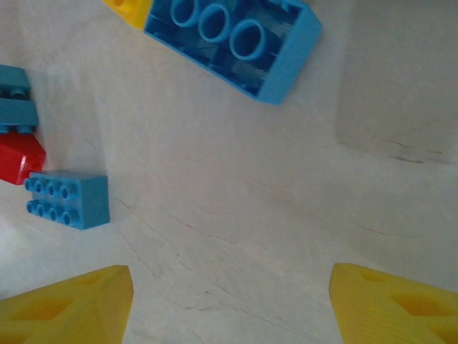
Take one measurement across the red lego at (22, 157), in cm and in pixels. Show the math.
Physical size ≈ 3.8 cm
Edges: (22, 135), (22, 183)
Size in the image = 183 - 135 = 48 px
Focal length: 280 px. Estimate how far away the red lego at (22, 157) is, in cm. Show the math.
Depth = focal length · physical size / size in the image = 280 · 3.8 / 48 = 22.2 cm
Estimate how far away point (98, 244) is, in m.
0.195
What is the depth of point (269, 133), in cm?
11.8
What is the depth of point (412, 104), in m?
0.090
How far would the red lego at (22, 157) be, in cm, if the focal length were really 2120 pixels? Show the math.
Depth = focal length · physical size / size in the image = 2120 · 3.8 / 48 = 167.8 cm
